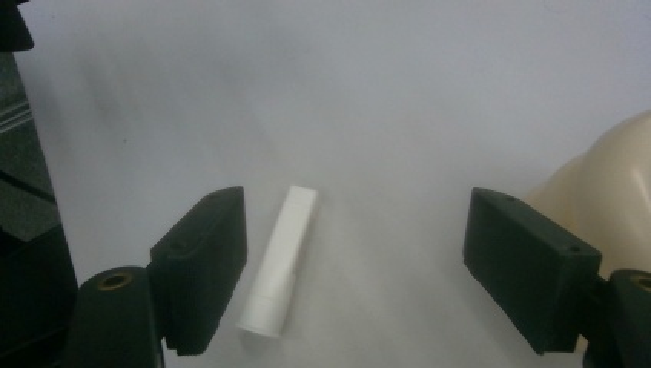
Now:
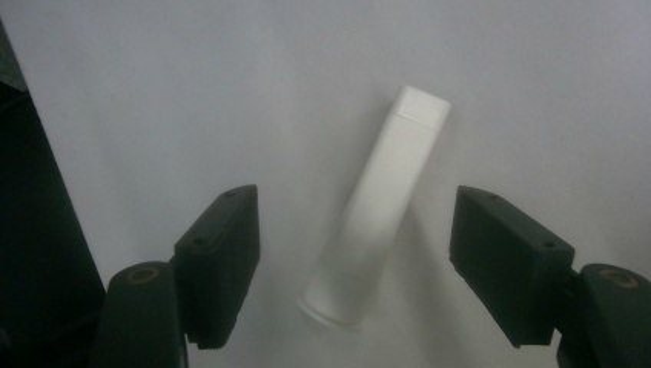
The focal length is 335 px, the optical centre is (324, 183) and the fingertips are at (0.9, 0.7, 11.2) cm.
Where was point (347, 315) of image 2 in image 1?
[279, 329]
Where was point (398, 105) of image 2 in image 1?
[287, 196]
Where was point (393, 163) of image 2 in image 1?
[287, 229]
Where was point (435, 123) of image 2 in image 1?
[310, 203]
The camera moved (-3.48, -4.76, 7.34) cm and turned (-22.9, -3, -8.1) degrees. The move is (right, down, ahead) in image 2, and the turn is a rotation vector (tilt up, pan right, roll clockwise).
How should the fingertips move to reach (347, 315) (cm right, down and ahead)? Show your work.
In image 1: (279, 329)
Lens distortion: small
Without the rotation = (279, 329) rotated by (22.9, 3, 8.1) degrees = (290, 181)
Parallax in y = 181 − 315 = -134 px
Pixels from centre = 181 − 183 = -2 px
Depth = (focal length × move down − pixels from centre × move ahead) ÷ parallax = (335 × (-4.76) − (-2) × 7.34) ÷ (-134) = (-1594.6 − (-14.68)) ÷ (-134) = -1579.92 ÷ (-134) = 11.8 cm
Right of the camera = (x − centre x) × depth ÷ focal length = (347 − 324) × 11.8 ÷ 335 = 0.8 cm
Down from the camera = (y − centre y) × depth ÷ focal length = (315 − 183) × 11.8 ÷ 335 = 4.6 cm
From the fingertips = (right, down, depth) − fingertips = (0.8, 4.6, 11.8) − (0.9, 0.7, 11.2) = (-0.1, 3.9, 0.6) cm
Would closing now pinch that exact spot? no
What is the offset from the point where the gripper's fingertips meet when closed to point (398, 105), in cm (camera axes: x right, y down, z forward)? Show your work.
In image 1: (287, 196)
Lens distortion: small
Without the rotation = (287, 196) rotated by (22.9, 3, 8.1) degrees = (311, 53)
Parallax in x = 311 − 398 = -87 px
Pixels from centre = 311 − 324 = -13 px
Depth = (focal length × move right − pixels from centre × move ahead) ÷ parallax = (335 × (-3.48) − (-13) × 7.34) ÷ (-87) = (-1165.8 − (-95.42)) ÷ (-87) = -1070.38 ÷ (-87) = 12.3 cm
Right of the camera = (x − centre x) × depth ÷ focal length = (398 − 324) × 12.3 ÷ 335 = 2.7 cm
Down from the camera = (y − centre y) × depth ÷ focal length = (105 − 183) × 12.3 ÷ 335 = -2.9 cm
From the fingertips = (right, down, depth) − fingertips = (2.7, -2.9, 12.3) − (0.9, 0.7, 11.2) = (1.8, -3.6, 1.1) cm
Would closing now pinch that exact spot? no
